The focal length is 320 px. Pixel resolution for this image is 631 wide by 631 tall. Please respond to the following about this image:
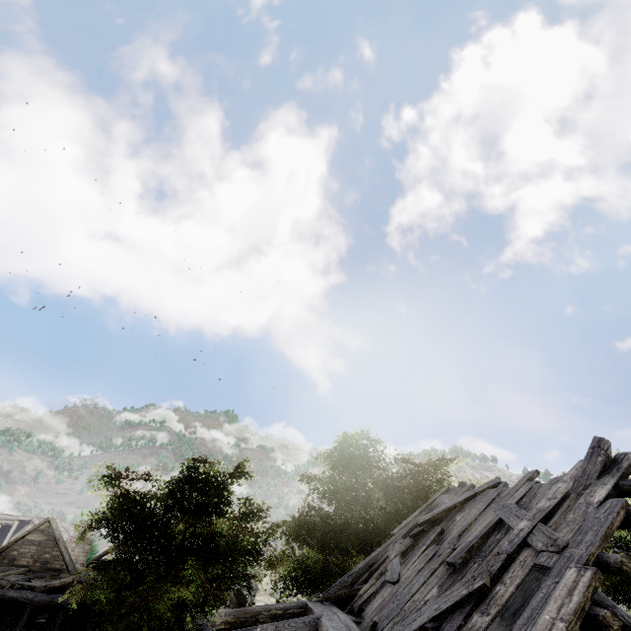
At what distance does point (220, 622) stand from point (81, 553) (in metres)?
35.5

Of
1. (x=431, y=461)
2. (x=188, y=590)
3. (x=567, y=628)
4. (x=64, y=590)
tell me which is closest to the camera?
(x=567, y=628)

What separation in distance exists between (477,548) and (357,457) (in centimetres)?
1089

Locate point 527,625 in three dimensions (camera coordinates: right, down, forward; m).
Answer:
(2.42, 3.53, 3.59)

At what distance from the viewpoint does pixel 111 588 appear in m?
14.3

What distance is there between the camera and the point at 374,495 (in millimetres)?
13203

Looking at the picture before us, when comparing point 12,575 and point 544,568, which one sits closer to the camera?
point 544,568

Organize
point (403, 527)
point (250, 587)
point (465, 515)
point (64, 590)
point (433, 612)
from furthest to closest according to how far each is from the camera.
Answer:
point (64, 590) > point (250, 587) > point (403, 527) > point (465, 515) > point (433, 612)

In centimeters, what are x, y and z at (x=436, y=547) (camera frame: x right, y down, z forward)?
(267, 514, 698)

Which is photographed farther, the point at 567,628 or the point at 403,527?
the point at 403,527

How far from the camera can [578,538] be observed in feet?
13.8

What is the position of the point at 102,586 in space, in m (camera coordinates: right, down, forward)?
(-9.19, 11.65, 13.59)

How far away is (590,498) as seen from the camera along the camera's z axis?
478 cm

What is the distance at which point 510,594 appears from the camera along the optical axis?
4.22 metres

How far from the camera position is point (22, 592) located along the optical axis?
18828 millimetres

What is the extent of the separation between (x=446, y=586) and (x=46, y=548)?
29.6 meters

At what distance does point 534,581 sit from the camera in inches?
163

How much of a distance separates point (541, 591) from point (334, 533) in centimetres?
1403

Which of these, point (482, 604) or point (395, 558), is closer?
point (482, 604)

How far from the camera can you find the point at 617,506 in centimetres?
421

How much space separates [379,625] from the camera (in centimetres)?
586

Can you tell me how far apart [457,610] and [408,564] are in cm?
289

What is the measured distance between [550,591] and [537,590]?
25 centimetres
